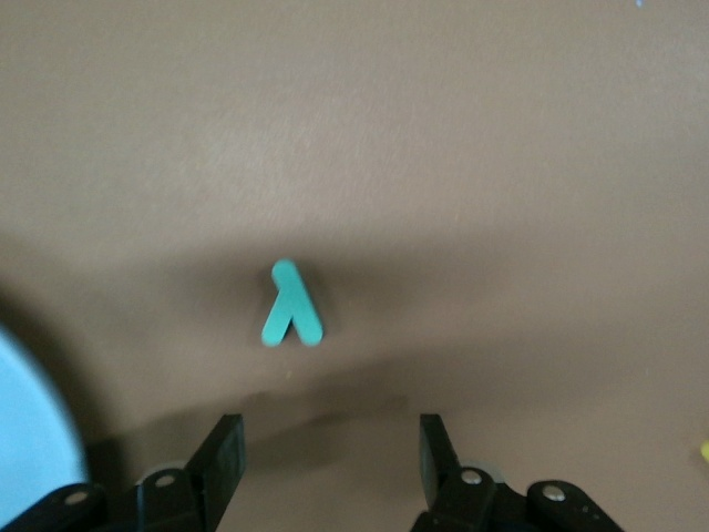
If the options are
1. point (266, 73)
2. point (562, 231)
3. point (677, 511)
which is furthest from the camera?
point (677, 511)

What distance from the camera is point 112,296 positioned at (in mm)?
164

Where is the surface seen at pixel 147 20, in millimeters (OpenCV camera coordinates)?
(-77, -91, 155)

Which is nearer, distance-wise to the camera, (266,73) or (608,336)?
(266,73)

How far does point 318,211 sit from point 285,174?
0.02 m

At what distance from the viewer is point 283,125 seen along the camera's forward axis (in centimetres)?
16.5

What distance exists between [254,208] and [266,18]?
0.07 meters

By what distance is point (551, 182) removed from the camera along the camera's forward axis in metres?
0.18

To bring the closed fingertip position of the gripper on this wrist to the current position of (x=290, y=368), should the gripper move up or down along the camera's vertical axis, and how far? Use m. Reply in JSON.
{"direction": "up", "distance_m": 0.022}

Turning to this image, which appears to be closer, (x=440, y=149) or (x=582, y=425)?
(x=440, y=149)

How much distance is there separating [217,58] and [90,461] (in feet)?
0.54

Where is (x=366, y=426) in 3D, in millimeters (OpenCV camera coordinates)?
(3, 66, 183)

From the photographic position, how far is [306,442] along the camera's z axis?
0.591 ft

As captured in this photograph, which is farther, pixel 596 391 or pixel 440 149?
pixel 596 391

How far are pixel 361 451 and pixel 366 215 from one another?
10.0cm

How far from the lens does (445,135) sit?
0.569 ft

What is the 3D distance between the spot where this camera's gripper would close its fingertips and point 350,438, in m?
0.02

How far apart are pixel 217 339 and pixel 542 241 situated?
141mm

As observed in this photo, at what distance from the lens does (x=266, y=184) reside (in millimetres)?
167

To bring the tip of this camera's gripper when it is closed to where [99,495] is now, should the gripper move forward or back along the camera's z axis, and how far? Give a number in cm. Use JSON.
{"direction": "back", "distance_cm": 6.0}

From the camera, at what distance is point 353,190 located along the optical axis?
0.17m

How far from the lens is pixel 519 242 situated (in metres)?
0.18

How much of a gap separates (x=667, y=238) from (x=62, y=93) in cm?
25.4

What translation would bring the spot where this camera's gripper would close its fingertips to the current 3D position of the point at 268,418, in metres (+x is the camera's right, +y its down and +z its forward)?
(-0.027, -0.001, 0.013)

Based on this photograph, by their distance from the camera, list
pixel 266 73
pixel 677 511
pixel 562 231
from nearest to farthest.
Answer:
pixel 266 73, pixel 562 231, pixel 677 511

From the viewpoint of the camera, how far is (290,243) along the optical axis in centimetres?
17.0

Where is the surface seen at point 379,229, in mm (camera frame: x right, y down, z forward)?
(9, -17, 174)
